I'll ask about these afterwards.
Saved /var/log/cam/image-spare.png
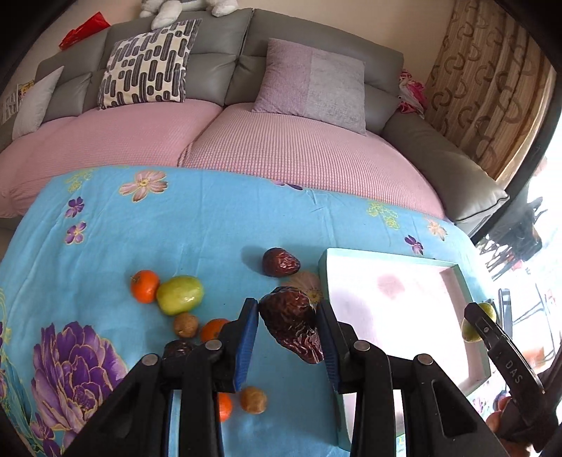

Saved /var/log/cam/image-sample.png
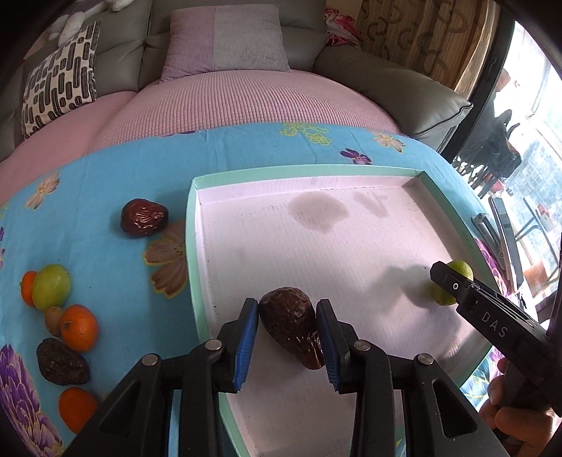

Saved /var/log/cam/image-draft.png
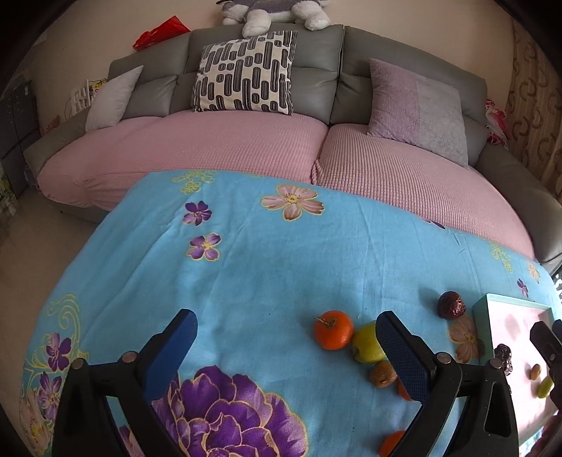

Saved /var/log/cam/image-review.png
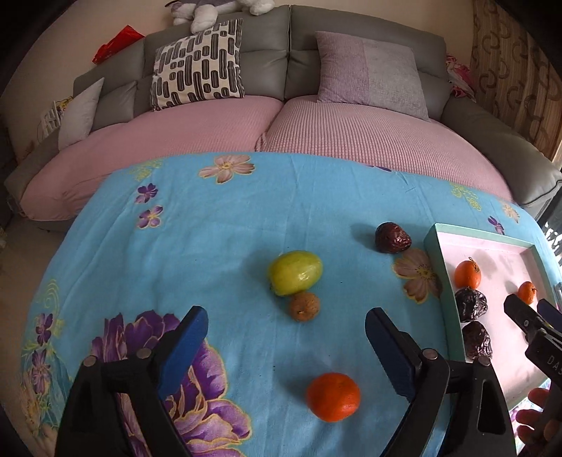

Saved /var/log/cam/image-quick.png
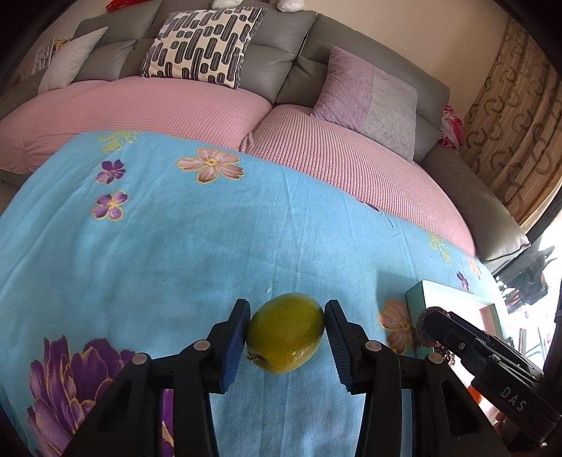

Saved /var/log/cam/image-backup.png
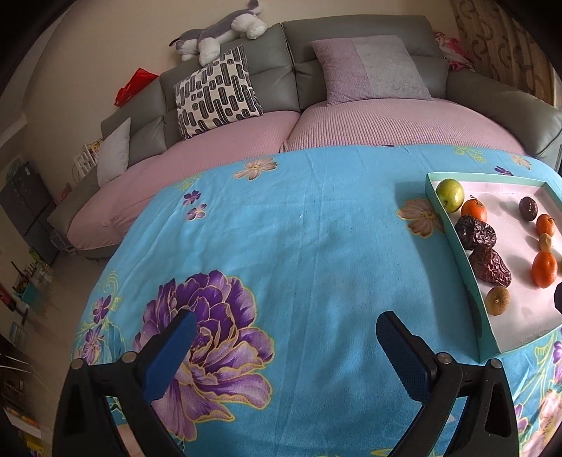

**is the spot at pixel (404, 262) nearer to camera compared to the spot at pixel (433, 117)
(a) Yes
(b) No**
(a) Yes

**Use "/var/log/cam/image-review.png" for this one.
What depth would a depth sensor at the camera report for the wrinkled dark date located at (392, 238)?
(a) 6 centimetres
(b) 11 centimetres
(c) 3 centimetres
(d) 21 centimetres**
(d) 21 centimetres

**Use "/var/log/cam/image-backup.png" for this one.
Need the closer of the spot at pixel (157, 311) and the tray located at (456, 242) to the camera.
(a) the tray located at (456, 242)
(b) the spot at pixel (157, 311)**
(a) the tray located at (456, 242)

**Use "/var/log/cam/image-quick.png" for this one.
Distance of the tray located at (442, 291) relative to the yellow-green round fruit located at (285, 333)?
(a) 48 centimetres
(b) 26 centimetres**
(b) 26 centimetres

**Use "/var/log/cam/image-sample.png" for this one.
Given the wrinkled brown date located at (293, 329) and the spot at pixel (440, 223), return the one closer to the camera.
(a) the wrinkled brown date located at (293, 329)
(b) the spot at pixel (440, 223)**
(a) the wrinkled brown date located at (293, 329)

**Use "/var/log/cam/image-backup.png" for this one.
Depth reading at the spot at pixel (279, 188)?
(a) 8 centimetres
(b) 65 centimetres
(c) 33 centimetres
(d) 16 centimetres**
(c) 33 centimetres

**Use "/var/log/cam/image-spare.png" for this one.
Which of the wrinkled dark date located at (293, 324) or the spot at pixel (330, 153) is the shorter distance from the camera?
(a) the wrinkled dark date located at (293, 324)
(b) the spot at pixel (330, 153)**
(a) the wrinkled dark date located at (293, 324)

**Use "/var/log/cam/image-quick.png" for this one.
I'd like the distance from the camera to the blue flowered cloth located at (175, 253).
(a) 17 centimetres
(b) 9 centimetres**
(a) 17 centimetres

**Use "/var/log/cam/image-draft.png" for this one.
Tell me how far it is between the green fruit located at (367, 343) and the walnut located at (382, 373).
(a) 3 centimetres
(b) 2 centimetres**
(a) 3 centimetres

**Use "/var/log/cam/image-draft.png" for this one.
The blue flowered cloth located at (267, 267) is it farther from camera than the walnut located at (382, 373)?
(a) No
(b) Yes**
(b) Yes

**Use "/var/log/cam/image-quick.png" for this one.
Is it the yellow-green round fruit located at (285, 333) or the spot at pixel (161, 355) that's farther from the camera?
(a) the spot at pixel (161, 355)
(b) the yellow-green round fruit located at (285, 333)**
(a) the spot at pixel (161, 355)

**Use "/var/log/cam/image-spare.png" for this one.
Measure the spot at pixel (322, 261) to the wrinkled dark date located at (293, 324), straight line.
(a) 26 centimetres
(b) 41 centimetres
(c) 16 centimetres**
(c) 16 centimetres

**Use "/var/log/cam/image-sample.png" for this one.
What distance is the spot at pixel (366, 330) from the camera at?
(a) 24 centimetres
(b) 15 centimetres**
(b) 15 centimetres

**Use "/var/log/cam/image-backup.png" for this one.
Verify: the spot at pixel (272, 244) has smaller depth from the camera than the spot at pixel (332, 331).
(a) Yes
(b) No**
(b) No

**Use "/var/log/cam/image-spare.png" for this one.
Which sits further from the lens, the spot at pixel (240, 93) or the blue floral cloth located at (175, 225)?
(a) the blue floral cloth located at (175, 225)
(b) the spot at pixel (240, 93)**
(b) the spot at pixel (240, 93)

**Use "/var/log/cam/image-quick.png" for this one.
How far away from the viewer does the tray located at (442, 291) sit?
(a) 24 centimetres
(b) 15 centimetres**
(a) 24 centimetres

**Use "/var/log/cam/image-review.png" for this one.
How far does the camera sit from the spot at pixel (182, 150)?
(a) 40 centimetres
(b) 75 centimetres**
(a) 40 centimetres

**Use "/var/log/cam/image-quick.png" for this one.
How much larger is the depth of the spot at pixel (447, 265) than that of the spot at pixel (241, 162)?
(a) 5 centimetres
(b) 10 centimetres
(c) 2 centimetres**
(a) 5 centimetres

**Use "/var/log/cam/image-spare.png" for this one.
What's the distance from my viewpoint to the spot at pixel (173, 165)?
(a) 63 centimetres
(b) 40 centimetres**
(b) 40 centimetres

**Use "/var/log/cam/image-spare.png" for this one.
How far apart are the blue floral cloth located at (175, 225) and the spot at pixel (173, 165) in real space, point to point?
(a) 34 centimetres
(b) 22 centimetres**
(b) 22 centimetres

